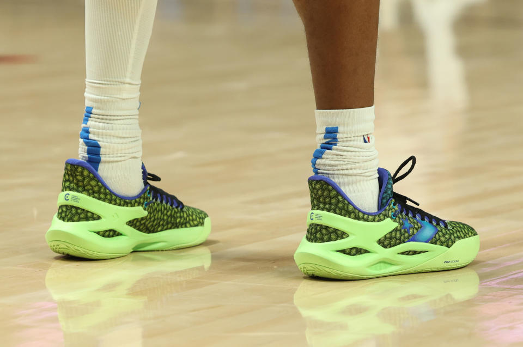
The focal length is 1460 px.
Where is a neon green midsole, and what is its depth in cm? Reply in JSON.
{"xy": [376, 253], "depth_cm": 236.3}
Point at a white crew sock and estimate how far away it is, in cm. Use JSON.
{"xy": [348, 153], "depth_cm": 236.4}
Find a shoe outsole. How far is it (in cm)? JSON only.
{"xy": [376, 265], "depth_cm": 237.2}
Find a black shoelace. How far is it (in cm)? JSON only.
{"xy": [405, 199], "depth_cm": 245.3}
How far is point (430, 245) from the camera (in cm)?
240.6
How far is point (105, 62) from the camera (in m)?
2.53
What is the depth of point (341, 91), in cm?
234.7
